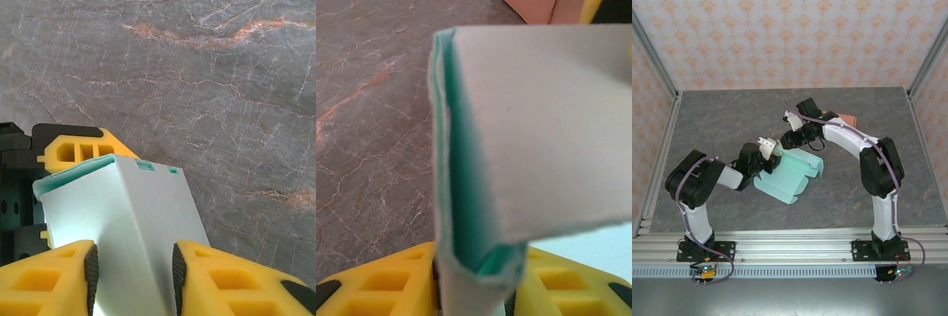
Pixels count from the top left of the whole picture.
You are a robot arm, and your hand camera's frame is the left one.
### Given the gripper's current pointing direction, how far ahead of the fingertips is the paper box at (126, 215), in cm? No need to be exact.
1 cm

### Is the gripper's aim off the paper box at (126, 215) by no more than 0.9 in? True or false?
true

